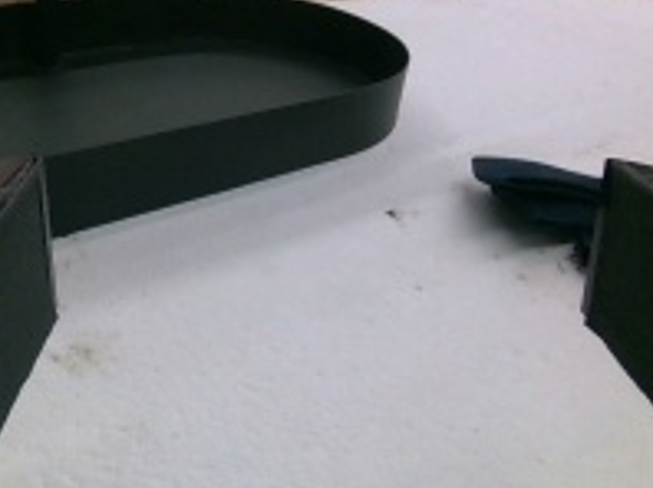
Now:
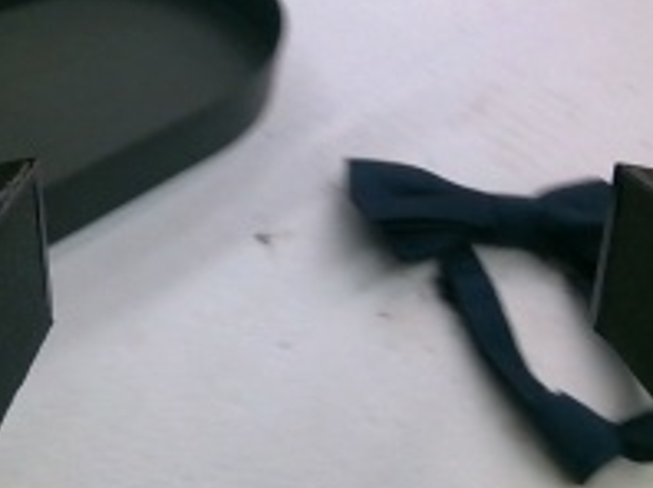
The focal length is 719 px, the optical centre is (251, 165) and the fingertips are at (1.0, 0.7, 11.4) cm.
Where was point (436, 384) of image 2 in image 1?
[577, 333]
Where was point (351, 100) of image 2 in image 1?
[473, 133]
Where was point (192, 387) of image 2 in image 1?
[325, 307]
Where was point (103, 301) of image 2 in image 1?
[236, 242]
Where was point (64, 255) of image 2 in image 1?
[200, 209]
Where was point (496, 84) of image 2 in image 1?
[618, 133]
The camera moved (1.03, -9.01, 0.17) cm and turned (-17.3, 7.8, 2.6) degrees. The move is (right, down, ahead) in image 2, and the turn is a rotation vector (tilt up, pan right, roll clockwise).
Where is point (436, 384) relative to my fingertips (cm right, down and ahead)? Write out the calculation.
Same point in image 1: (577, 333)
Lens distortion: small
Corrected for the turn = (577, 333) rotated by (17.3, -7.8, -2.6) degrees = (461, 98)
Shift in y = 98 - 384 = -286 px
Pixels from centre = 98 - 165 = -67 px
Depth = (focal length * move down - pixels from centre * move ahead) / shift = (719 * (-9.01) - (-67) * 0.17) / (-286) = (-6478.19 - (-11.39)) / (-286) = -6466.8 / (-286) = 22.6 cm
Right of the camera = (x - centre x) * depth / focal length = (436 - 251) * 22.6 / 719 = 5.8 cm
Down from the camera = (y - centre y) * depth / focal length = (384 - 165) * 22.6 / 719 = 6.9 cm
From the fingertips = (right, down, depth) - fingertips = (5.8, 6.9, 22.6) - (1.0, 0.7, 11.4) = (4.8, 6.2, 11.2) cm
Between the fingers? no
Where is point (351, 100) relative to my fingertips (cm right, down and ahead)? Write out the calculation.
Same point in image 1: (473, 133)
Lens distortion: small
Corrected for the turn = (473, 133) rotated by (17.3, -7.8, -2.6) degrees = (372, -98)
Shift in y = -98 - 100 = -198 px
Pixels from centre = -98 - 165 = -263 px
Depth = (focal length * move down - pixels from centre * move ahead) / shift = (719 * (-9.01) - (-263) * 0.17) / (-198) = (-6478.19 - (-44.71)) / (-198) = -6433.48 / (-198) = 32.5 cm
Right of the camera = (x - centre x) * depth / focal length = (351 - 251) * 32.5 / 719 = 4.5 cm
Down from the camera = (y - centre y) * depth / focal length = (100 - 165) * 32.5 / 719 = -2.9 cm
From the fingertips = (right, down, depth) - fingertips = (4.5, -2.9, 32.5) - (1.0, 0.7, 11.4) = (3.5, -3.6, 21.1) cm
Between the fingers? no
